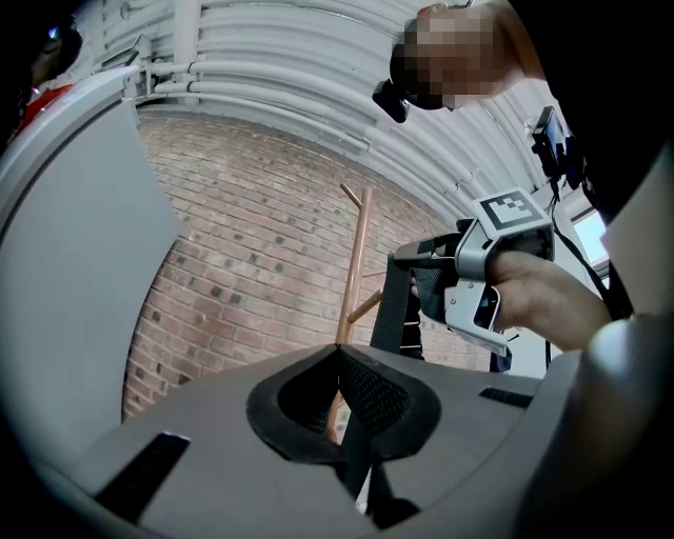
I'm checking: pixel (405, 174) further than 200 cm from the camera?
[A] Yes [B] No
B
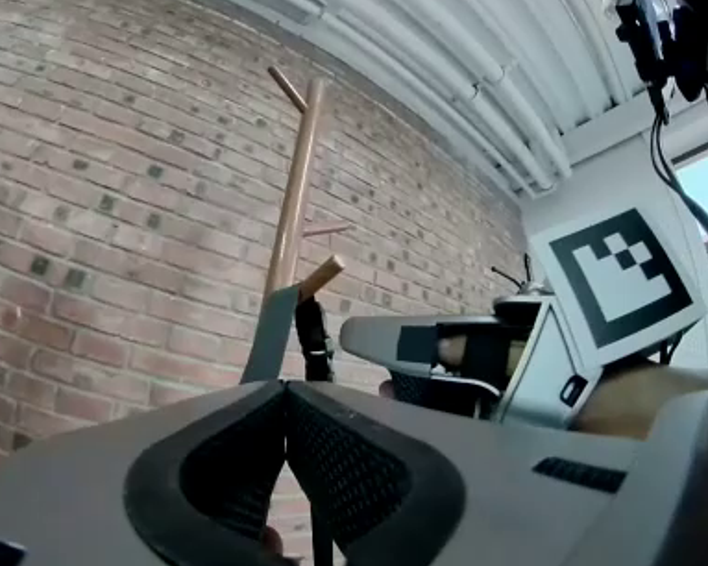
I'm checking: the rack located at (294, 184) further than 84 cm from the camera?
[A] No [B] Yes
A
